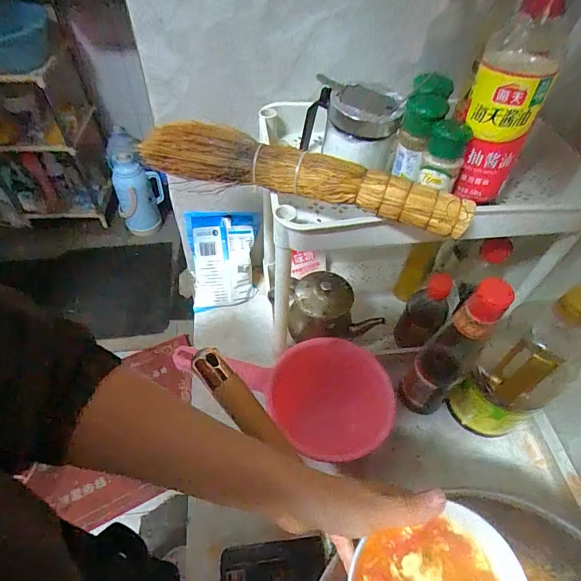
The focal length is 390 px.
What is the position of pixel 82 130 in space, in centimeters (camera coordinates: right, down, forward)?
(-90.5, -69.9, 168.4)

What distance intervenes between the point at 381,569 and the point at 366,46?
1.779 ft

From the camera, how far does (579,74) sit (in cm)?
44.6

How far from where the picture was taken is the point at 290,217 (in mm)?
360

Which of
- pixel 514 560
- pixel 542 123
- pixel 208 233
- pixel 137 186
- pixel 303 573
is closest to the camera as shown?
pixel 514 560

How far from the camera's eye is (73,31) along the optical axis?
1649 millimetres

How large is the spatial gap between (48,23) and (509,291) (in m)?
1.859

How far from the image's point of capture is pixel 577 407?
485 millimetres

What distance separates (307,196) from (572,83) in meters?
0.363

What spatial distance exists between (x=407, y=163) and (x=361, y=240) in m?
0.103

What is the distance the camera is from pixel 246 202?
22.63 inches

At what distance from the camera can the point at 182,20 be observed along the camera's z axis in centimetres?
38.3

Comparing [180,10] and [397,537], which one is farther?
[180,10]

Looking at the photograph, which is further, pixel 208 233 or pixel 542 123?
pixel 208 233

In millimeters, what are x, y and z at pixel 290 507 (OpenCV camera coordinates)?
(0, 149, 264)

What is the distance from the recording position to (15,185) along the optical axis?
168.4 cm

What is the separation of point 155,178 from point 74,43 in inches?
27.18

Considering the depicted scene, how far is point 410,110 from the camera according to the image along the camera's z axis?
38.1 cm

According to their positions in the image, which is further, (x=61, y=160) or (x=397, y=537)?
(x=61, y=160)

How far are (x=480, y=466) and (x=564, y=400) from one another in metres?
0.138

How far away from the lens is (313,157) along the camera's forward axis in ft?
1.116

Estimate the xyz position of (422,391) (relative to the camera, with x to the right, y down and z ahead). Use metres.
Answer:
(0.178, 0.135, 0.520)

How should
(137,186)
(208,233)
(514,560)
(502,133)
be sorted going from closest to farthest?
(514,560) < (502,133) < (208,233) < (137,186)
